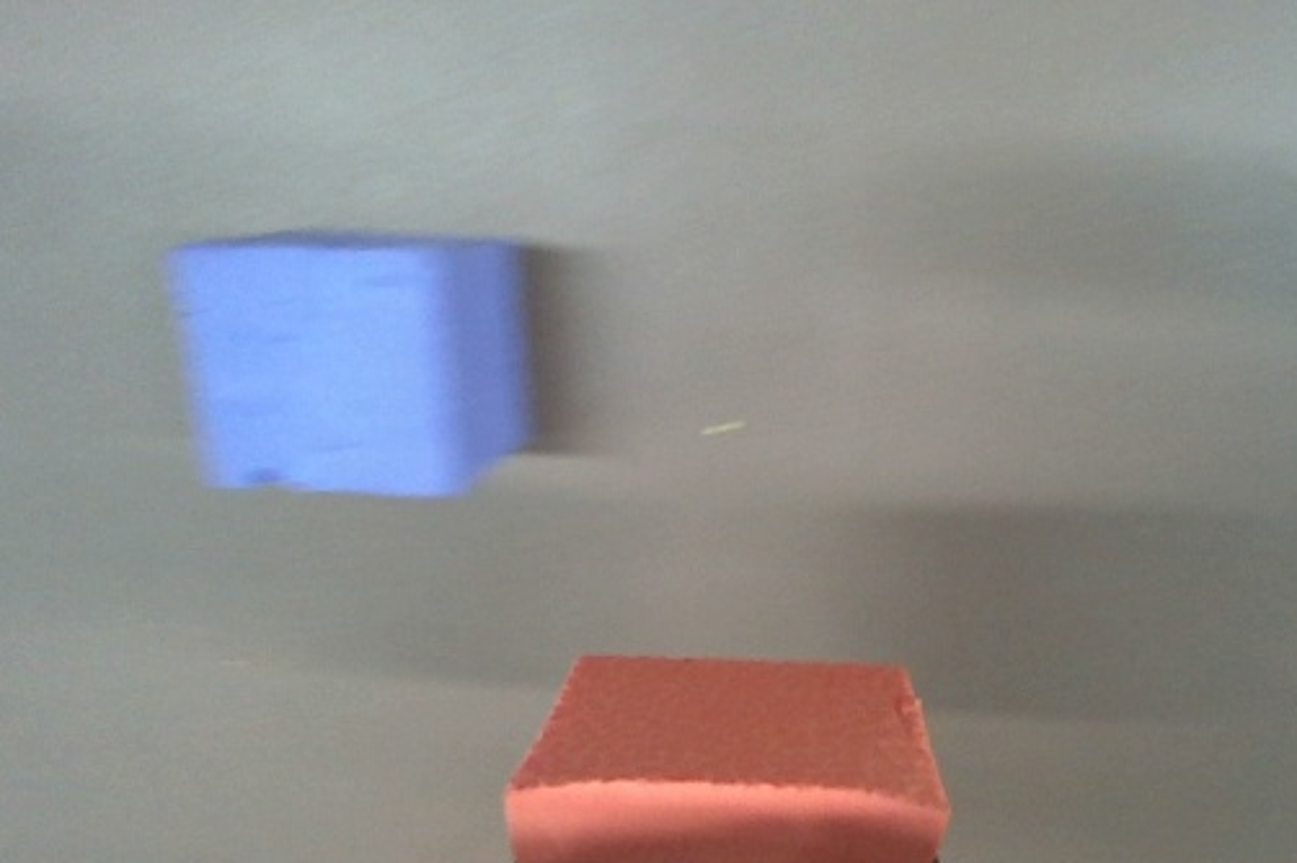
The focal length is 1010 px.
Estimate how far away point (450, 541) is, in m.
0.306
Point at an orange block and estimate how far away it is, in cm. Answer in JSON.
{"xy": [724, 753], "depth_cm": 13.9}
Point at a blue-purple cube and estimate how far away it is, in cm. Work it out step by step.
Location: (357, 363)
Opposite edges: (187, 364), (525, 364)
Size in the image = 525 − 187 = 338 px
Actual size ≈ 8.4 cm
Depth = focal length × actual size ÷ size in the image = 1010 × 8.4 ÷ 338 = 25.1 cm
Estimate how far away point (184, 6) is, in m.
0.260
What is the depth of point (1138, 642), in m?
0.307
